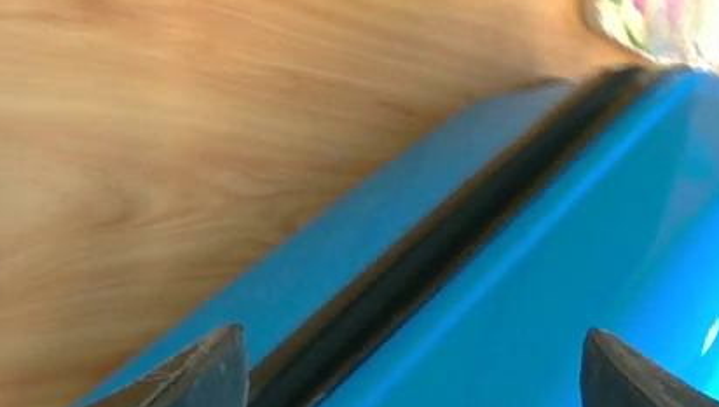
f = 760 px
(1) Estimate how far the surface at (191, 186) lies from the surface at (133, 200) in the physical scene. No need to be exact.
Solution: approximately 3 cm
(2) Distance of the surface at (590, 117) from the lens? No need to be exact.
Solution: approximately 30 cm
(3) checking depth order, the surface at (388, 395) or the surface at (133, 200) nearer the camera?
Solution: the surface at (388, 395)
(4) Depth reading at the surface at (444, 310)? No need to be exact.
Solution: approximately 22 cm
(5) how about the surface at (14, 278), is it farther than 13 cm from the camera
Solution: yes
